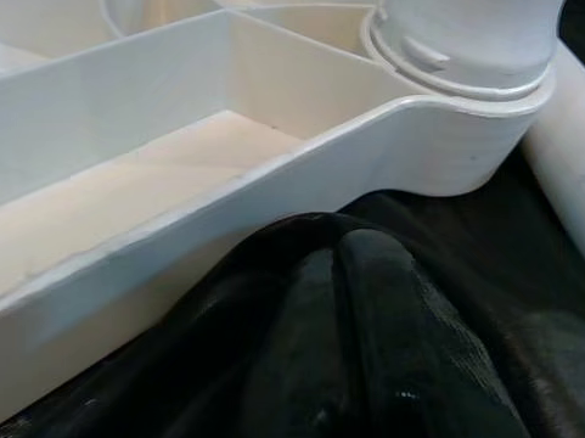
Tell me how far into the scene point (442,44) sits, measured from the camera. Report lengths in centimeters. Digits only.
12.8
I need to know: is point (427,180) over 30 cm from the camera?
no
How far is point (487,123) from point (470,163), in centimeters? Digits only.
1.7
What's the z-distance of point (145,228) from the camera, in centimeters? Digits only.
8.3
